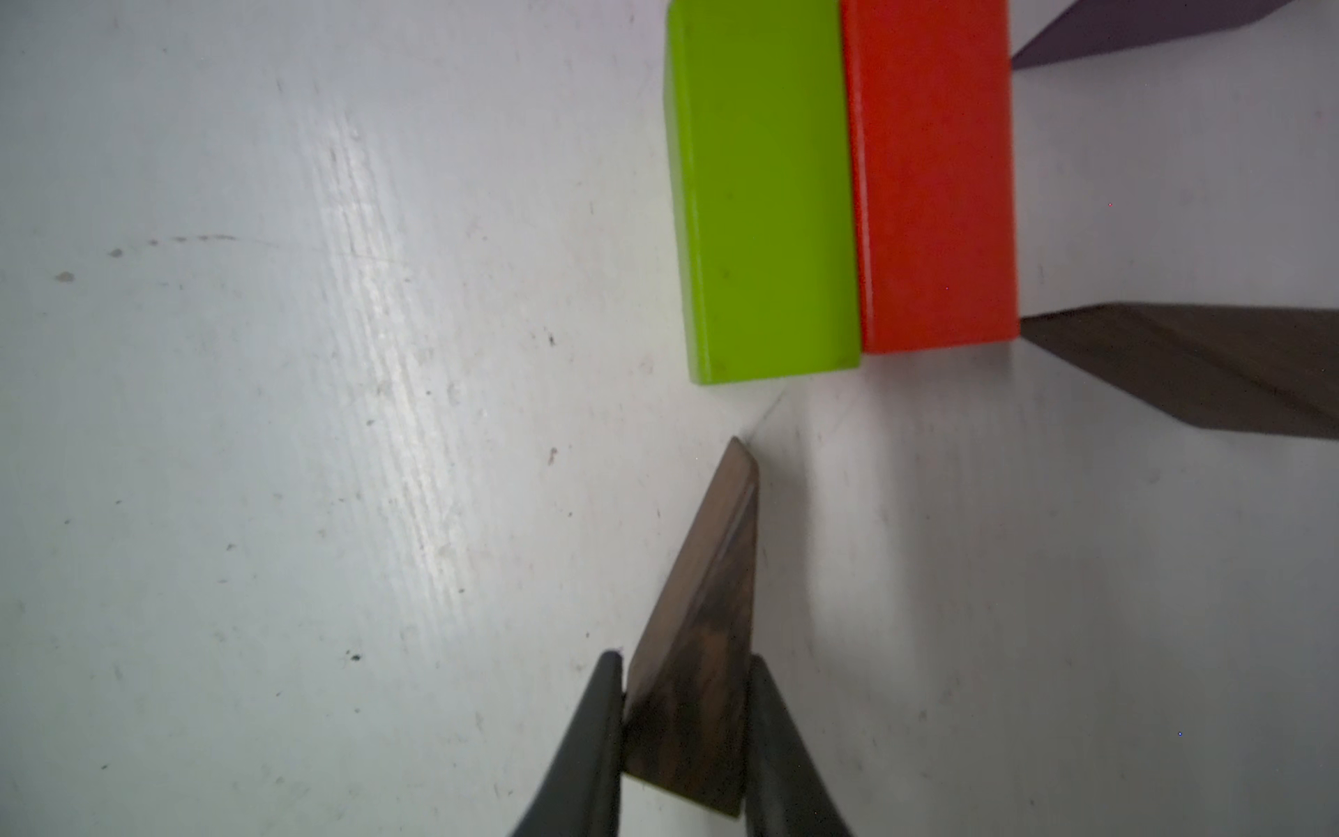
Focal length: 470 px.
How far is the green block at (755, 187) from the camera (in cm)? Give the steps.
Real size ≈ 3.3 cm
Edges: (673, 193), (851, 181)
Size in the image = √((851 - 673)² + (193 - 181)²) = 178 px
Distance = focal length × real size / size in the image = 470 × 3.3 / 178 = 8.7 cm
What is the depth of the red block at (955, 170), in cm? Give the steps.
Real size ≈ 3.0 cm
Edges: (854, 177), (1012, 167)
Size in the image = √((1012 - 854)² + (177 - 167)²) = 158 px
Distance = focal length × real size / size in the image = 470 × 3.0 / 158 = 8.9 cm
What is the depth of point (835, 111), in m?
0.085
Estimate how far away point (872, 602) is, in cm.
12.1
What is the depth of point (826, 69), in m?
0.085
